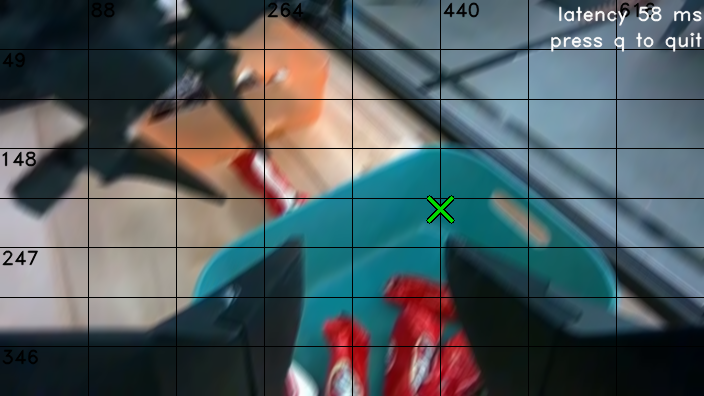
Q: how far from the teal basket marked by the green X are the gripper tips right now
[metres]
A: 0.186 meters
